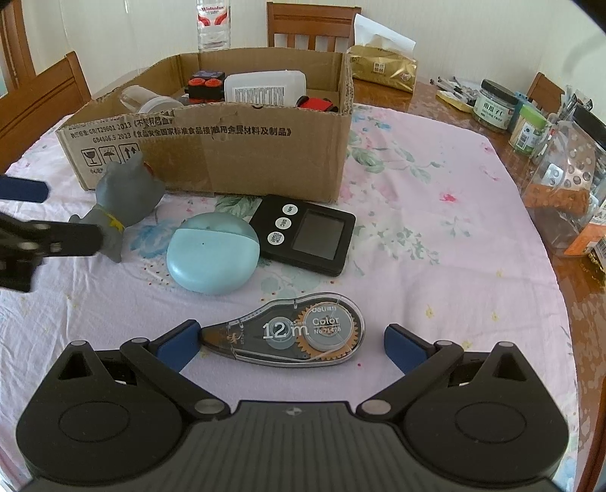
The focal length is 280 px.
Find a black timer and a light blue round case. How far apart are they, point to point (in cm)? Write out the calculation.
Black timer: pixel (310, 236), depth ≈ 18.3 cm
Light blue round case: pixel (213, 250), depth ≈ 15.4 cm
Offset in the image plane ≈ 5.6 cm
Depth offset = 18.3 − 15.4 = 2.9 cm
Total distance = √(offset in the image plane² + depth offset²) = √(5.6² + 2.9²) = 6.3 cm
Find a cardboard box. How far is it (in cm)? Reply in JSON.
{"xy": [219, 147], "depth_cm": 17.6}
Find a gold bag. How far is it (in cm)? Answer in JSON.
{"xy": [377, 65], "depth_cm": 38.9}
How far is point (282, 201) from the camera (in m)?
0.199
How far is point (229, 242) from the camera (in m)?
0.155
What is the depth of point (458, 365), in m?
0.077
